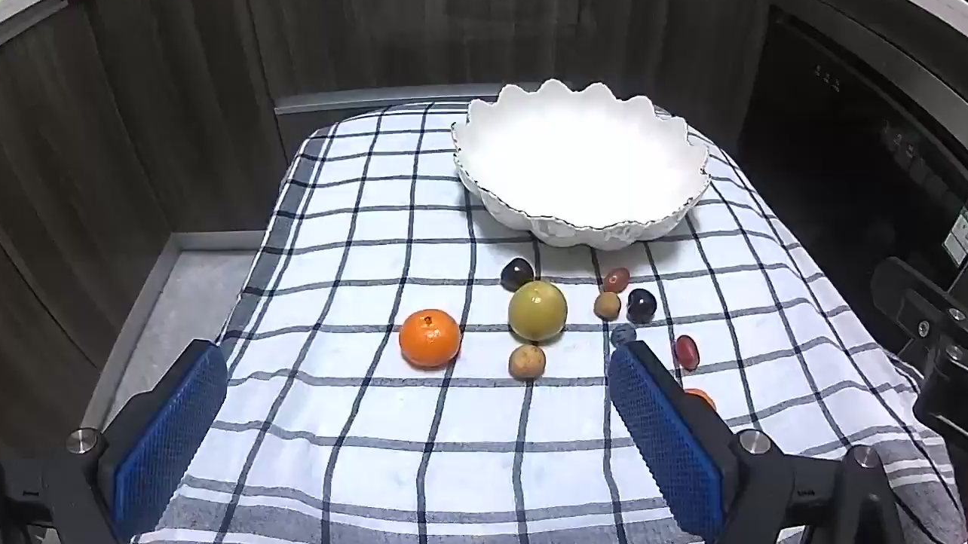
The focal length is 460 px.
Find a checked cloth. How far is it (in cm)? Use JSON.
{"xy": [392, 461], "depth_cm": 28.6}
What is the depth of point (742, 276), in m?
0.375
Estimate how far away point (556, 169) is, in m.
0.534
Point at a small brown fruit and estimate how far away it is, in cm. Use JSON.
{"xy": [527, 362], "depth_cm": 32.4}
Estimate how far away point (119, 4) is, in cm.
71.5
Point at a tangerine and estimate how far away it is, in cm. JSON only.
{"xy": [430, 337], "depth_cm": 33.7}
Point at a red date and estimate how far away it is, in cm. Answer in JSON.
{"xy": [687, 351], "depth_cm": 31.6}
